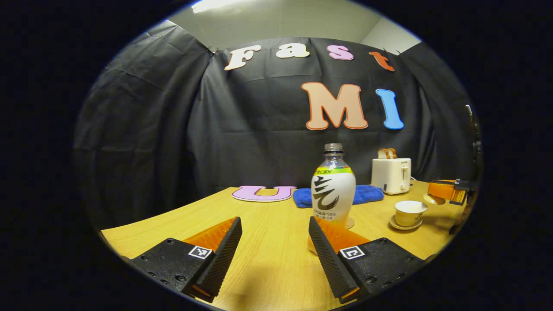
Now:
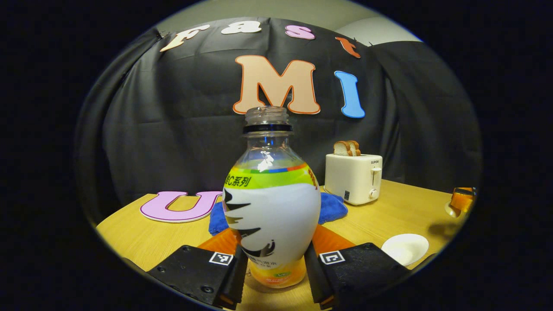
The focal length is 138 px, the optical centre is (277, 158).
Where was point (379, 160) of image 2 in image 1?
[408, 161]
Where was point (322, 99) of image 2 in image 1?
[368, 116]
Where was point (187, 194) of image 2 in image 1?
[266, 187]
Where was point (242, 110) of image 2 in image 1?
[313, 127]
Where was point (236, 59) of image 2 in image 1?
[302, 86]
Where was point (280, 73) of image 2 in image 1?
[335, 97]
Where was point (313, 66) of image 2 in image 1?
[358, 88]
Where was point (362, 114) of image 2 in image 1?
[401, 125]
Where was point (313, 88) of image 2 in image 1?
[361, 107]
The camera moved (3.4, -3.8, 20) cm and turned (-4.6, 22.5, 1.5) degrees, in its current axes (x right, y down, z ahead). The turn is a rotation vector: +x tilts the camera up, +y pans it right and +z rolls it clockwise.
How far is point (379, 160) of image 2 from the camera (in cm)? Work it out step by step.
Same point in image 1: (408, 161)
Lens distortion: too large to triangulate
Depth by eye ≈ 30.8 cm
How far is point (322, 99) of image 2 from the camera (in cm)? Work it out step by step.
Same point in image 1: (368, 116)
Lens distortion: too large to triangulate
Depth by eye ≈ 53.1 cm
